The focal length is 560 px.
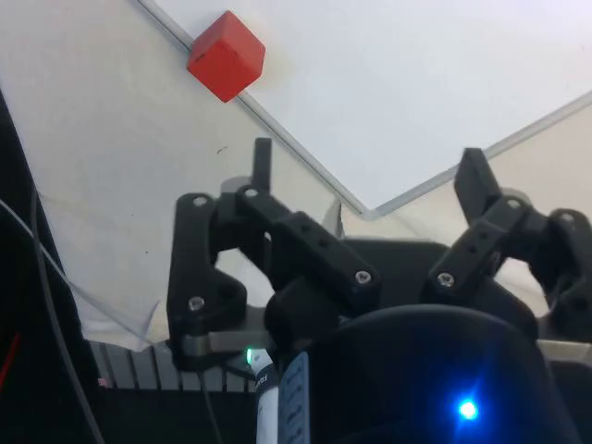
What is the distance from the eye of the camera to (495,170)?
66.4 centimetres

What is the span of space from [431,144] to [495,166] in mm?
85

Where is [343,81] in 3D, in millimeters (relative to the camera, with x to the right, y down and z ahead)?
(47, -155, 583)

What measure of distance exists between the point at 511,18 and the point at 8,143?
21.72 inches

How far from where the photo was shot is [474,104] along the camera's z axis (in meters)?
0.600

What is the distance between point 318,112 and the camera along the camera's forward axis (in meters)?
0.610

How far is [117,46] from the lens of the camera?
22.17 inches

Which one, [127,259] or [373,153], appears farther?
[127,259]

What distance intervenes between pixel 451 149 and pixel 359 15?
0.195m

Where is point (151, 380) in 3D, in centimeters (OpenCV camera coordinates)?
(-26.3, 26.7, 101.7)

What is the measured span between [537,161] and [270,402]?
17.30 inches

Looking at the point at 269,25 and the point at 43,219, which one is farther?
the point at 43,219

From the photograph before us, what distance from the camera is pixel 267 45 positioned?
55.5 centimetres

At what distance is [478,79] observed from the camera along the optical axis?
1.897 feet

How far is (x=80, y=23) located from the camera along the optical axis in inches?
21.49

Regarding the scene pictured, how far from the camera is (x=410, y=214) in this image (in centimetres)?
72.1

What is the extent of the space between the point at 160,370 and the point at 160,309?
19.2 centimetres

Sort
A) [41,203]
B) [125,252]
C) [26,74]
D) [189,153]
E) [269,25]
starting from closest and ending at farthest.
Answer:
[269,25] < [26,74] < [189,153] < [41,203] < [125,252]

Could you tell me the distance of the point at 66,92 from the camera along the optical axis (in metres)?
0.601

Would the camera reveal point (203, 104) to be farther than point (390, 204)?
No

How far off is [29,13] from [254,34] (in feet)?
0.705

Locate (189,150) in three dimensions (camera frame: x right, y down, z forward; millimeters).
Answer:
(-126, -95, 656)

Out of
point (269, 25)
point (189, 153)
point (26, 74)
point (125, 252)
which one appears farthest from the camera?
point (125, 252)
